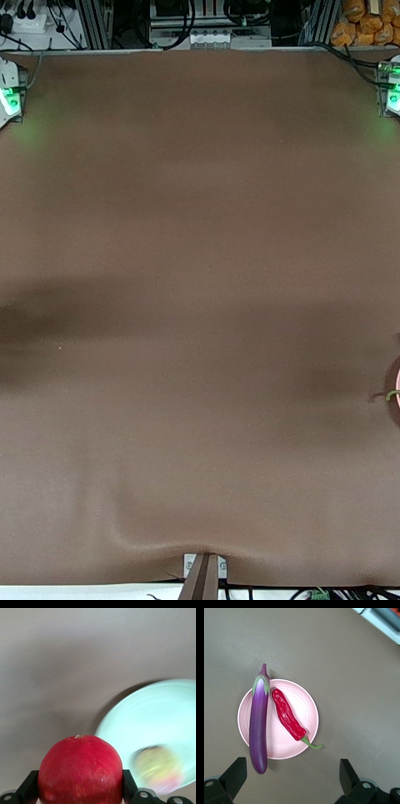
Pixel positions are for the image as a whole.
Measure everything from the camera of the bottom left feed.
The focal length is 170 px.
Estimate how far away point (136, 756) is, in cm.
31.7
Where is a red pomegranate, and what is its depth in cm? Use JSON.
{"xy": [80, 777], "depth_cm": 12.3}
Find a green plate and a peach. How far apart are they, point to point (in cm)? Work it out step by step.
Green plate: pixel (178, 718), depth ≈ 28.7 cm
Peach: pixel (159, 772), depth ≈ 26.8 cm
Gap in the image plane ≈ 9.5 cm
Depth gap = 28.7 − 26.8 = 1.9 cm
Distance = √(gap in the image plane² + depth gap²) = √(9.5² + 1.9²) = 9.7 cm
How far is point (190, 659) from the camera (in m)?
0.248
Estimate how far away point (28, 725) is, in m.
0.292
